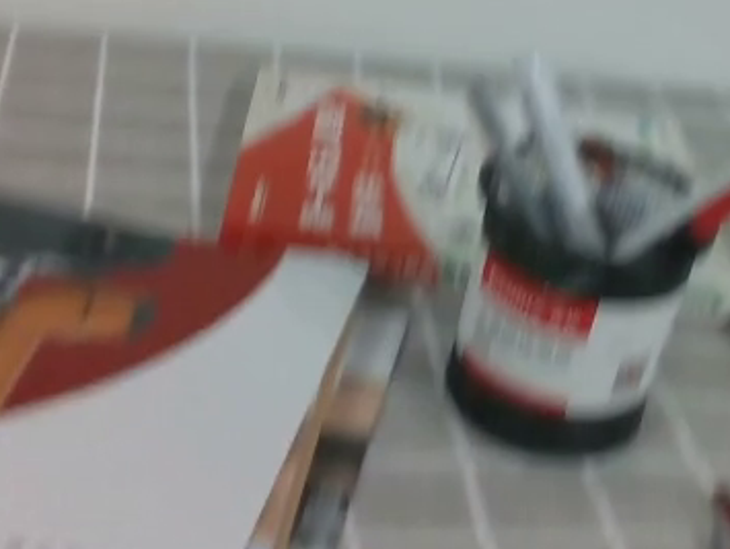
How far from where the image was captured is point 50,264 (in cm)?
51.7

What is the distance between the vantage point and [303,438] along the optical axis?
17.48 inches

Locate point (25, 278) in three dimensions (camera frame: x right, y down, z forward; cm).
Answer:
(-13.4, 0.1, 50.7)

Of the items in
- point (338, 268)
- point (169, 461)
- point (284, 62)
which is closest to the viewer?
point (169, 461)

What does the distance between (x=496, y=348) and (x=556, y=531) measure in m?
0.069

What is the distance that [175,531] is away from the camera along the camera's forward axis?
40.1 centimetres

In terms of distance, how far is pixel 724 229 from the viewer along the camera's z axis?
63.5 centimetres

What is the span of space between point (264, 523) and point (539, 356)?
0.117 metres

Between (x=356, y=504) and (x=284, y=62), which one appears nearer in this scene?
(x=356, y=504)

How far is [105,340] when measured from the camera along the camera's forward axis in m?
0.479

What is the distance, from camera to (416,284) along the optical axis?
1.831 ft

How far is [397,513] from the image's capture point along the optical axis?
0.443 metres

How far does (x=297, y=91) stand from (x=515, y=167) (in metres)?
0.244

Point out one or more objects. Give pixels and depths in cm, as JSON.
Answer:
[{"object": "holder", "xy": [552, 344], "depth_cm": 44.9}]

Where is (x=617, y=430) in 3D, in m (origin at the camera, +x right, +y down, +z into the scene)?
(0.097, 0.060, 0.476)

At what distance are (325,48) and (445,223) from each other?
0.219 metres

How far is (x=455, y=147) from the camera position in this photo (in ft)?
2.094

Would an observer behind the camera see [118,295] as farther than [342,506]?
Yes
